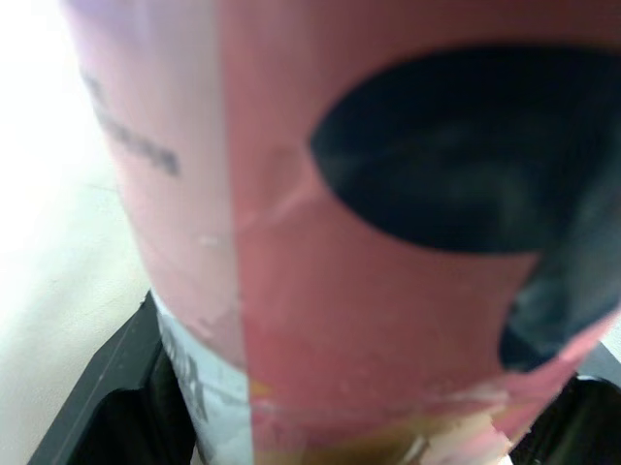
[request] Tell me the distance between the camera and the spot at (327, 83). Report lengths in metres. Tell me briefly.
[reply] Looks like 0.05 m.
[request] Tell me the distance from the viewpoint to the spot at (190, 413). Report lengths in metres. Tell me briefly.
[reply] Maybe 0.07 m.
[request] Tell me how far into the scene the spot at (327, 86) sits, measured from the camera. Report lengths in metres. Tell me briefly.
[reply] About 0.05 m from the camera.
[request] Checking: how far is the spot at (508, 303) from my camera right now in metres? Tell me briefly.
[reply] 0.06 m, roughly.
[request] Camera-to-spot at (309, 302) range in metres? Tell me briefly.
[reply] Roughly 0.05 m.
